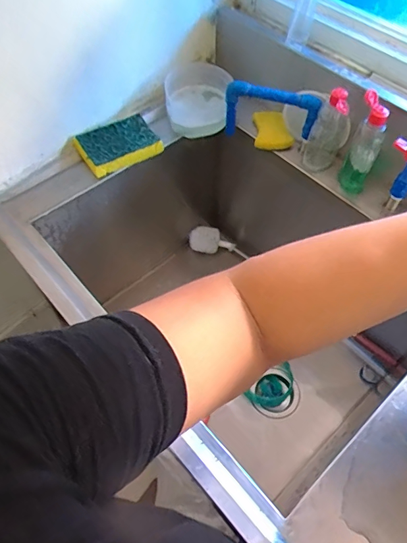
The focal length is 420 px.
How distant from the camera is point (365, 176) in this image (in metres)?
0.744

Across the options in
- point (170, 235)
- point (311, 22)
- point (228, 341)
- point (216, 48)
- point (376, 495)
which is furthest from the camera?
point (170, 235)

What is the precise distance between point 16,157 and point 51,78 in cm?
14.6

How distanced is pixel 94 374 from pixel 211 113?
0.786 m

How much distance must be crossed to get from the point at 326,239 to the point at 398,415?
1.237ft

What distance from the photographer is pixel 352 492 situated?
0.510 meters

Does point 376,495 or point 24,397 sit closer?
point 24,397

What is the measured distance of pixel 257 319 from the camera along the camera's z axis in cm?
28.5

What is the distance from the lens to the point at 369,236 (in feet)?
0.952

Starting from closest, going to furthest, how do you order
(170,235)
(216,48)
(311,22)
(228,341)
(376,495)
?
(228,341) → (376,495) → (311,22) → (216,48) → (170,235)

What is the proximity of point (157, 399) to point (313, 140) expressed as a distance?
0.661 m

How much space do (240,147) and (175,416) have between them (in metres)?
0.886

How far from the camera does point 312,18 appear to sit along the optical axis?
0.783m

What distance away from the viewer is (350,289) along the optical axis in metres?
0.290

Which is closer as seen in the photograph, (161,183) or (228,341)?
(228,341)

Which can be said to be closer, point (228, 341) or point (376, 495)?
point (228, 341)

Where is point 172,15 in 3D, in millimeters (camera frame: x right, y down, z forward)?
(-68, -558, 912)

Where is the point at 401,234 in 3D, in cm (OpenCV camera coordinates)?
(13.4, -2.5, 28.3)

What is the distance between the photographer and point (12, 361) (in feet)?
0.667

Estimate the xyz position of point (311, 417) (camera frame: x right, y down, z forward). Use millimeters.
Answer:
(240, 326, 933)

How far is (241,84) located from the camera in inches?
29.35

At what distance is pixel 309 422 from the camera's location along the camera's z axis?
0.927m

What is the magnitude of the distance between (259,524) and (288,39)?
78.4 cm
